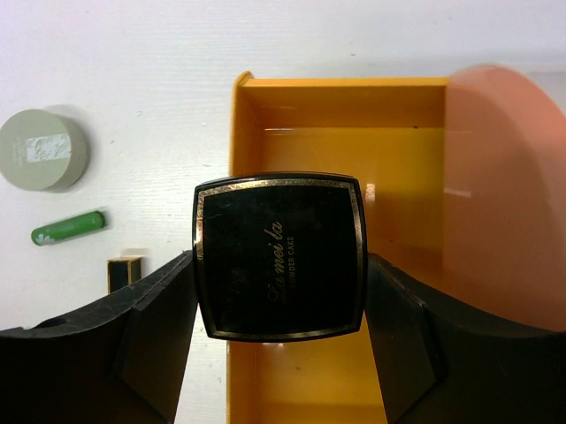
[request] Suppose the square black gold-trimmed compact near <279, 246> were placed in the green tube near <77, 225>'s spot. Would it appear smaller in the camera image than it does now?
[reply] Yes
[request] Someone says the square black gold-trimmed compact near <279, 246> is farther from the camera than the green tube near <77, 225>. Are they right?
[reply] No
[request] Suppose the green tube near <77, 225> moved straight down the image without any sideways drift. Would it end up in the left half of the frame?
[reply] Yes
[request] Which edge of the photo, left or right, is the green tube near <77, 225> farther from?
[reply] Right
